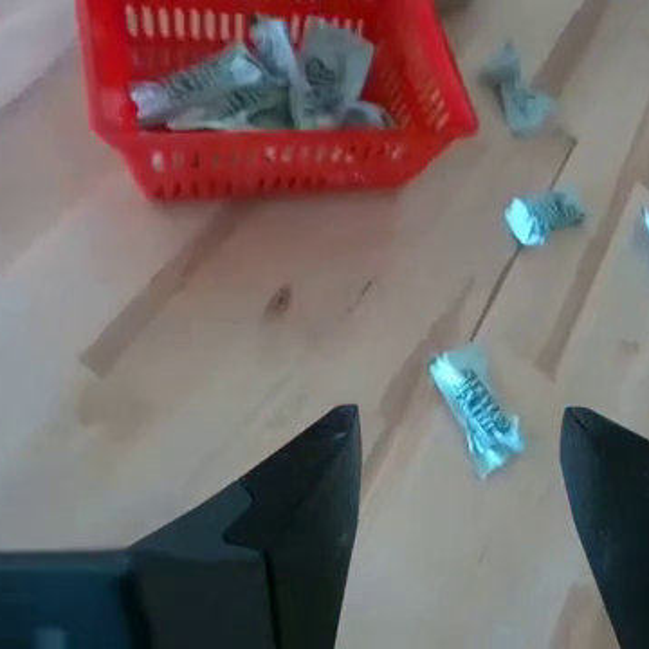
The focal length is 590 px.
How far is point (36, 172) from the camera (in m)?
0.243
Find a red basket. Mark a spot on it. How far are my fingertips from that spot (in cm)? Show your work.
Where the fingertips would meet: pixel (464, 432), depth ~ 11.0 cm
Red basket: pixel (146, 36), depth ~ 27.7 cm
Forward = object depth - fingertip depth = 27.7 - 11.0 = 16.7 cm
Right of the fingertips ~ -13.6 cm
Down from the fingertips ~ -15.9 cm
Distance = sqrt(forward**2 + right**2 + down**2) = sqrt(16.7**2 + (-13.6)**2 + (-15.9)**2) = 26.8 cm
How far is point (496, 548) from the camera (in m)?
0.245
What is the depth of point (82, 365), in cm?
22.1
